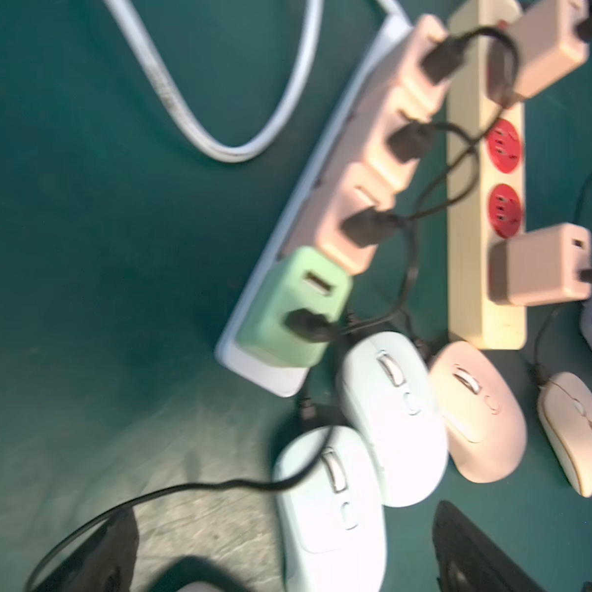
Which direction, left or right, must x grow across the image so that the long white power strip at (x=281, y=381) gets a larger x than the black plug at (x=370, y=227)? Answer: left
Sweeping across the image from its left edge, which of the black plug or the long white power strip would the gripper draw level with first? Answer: the long white power strip
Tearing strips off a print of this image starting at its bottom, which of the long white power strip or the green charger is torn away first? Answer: the long white power strip
